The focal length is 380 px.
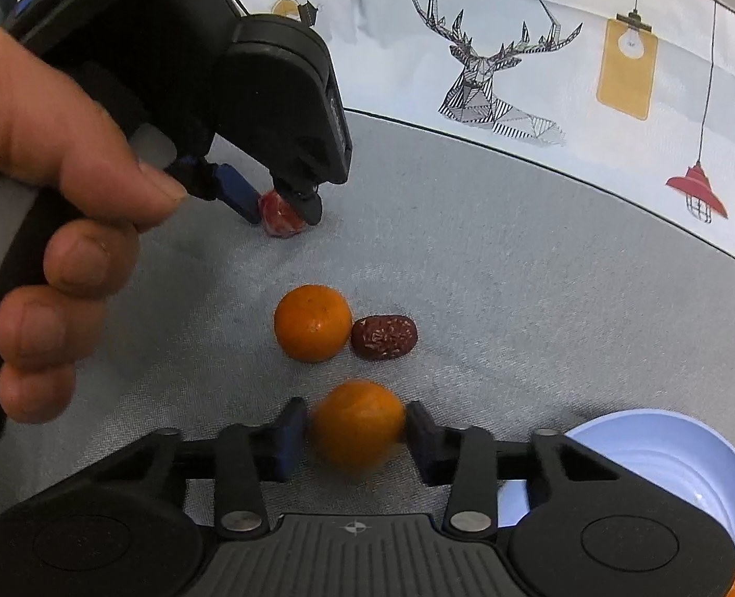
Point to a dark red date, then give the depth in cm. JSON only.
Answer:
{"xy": [383, 337], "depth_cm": 18.7}

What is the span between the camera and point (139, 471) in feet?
0.236

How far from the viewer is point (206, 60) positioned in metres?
0.089

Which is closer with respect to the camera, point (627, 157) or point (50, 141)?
point (50, 141)

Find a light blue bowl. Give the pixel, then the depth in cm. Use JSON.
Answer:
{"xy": [672, 468], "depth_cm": 13.7}

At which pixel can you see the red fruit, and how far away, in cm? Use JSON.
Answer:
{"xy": [282, 220], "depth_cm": 22.8}

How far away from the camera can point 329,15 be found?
365 millimetres

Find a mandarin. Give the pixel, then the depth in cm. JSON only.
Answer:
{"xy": [357, 426], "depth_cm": 12.6}

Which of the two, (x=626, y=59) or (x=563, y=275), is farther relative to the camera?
(x=626, y=59)

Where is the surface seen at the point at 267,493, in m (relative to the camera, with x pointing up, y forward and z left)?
(-0.084, 0.151, 0.043)

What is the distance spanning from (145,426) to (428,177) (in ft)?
0.819

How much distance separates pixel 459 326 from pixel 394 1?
15.59 inches

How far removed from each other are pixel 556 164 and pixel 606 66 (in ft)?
0.501

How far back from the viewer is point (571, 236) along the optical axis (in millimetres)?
247

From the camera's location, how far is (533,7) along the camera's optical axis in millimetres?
308

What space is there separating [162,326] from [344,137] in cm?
14.7

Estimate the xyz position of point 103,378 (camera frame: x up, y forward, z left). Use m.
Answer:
(-0.044, 0.184, 0.151)

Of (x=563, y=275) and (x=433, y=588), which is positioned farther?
(x=563, y=275)

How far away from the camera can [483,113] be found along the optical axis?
337mm

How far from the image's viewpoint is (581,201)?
0.886 ft

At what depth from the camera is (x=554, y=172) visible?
0.292 metres
